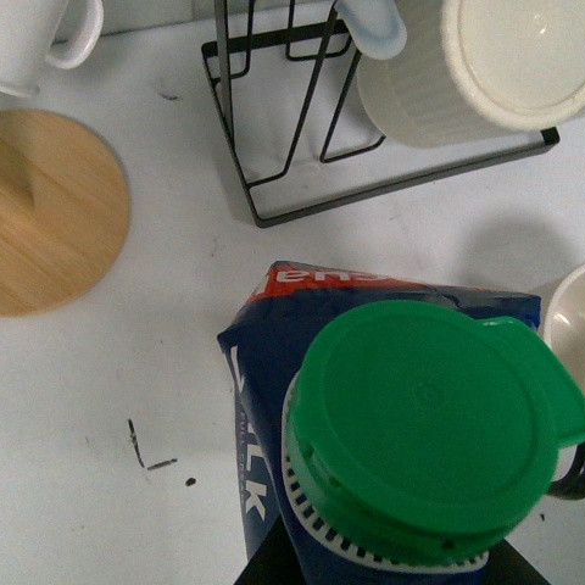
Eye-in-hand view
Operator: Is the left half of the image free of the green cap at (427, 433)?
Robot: yes
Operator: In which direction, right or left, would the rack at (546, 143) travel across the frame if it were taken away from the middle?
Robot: right
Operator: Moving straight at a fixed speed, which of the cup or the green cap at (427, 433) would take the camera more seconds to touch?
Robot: the cup
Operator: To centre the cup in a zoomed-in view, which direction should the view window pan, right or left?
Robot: right
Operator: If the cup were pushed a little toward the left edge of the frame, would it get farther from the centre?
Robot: no
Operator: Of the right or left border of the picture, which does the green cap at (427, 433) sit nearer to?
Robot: right
